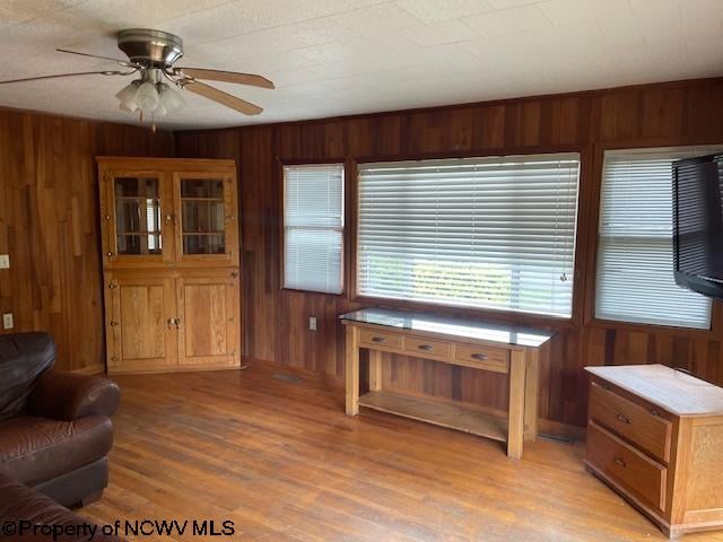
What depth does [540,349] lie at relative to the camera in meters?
3.53

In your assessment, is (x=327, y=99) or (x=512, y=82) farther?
(x=327, y=99)

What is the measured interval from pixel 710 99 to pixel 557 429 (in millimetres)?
2252

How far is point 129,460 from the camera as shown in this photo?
314 centimetres

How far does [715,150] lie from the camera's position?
117 inches

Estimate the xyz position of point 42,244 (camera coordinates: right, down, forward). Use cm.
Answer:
(-269, -22, 437)

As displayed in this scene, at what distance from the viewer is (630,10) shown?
6.63ft

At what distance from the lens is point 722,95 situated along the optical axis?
293cm

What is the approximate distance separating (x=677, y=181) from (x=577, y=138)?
0.74 meters

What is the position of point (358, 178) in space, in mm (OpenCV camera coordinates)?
(-23, -765, 4309)

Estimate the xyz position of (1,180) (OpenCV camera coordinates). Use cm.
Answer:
(-283, -71, 407)

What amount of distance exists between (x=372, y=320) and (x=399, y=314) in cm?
31

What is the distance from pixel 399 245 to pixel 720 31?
2457mm

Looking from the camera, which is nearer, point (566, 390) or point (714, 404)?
point (714, 404)

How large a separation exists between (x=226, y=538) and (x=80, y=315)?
3092 mm

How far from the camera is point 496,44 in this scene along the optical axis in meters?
2.44

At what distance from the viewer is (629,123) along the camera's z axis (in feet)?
10.5

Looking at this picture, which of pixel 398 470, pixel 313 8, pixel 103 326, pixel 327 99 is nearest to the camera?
pixel 313 8

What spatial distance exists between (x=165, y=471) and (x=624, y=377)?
8.71ft

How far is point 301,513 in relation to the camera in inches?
103

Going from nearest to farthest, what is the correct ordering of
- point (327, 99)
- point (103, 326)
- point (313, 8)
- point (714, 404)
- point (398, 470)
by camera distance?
1. point (313, 8)
2. point (714, 404)
3. point (398, 470)
4. point (327, 99)
5. point (103, 326)

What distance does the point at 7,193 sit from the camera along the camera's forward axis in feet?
13.5

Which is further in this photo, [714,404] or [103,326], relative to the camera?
[103,326]
